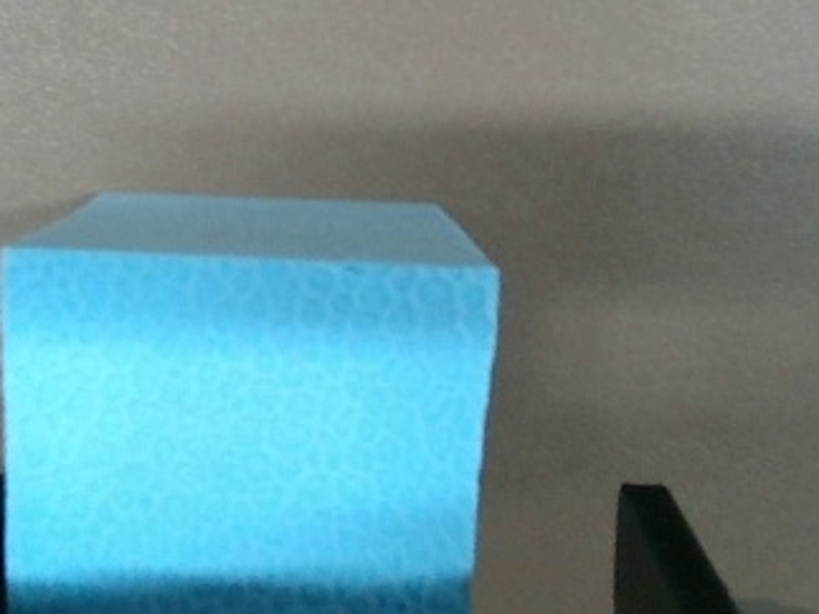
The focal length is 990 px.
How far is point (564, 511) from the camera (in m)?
0.185
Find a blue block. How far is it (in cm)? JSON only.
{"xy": [244, 386], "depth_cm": 11.5}
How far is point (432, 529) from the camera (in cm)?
11.9
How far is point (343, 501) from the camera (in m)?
0.117
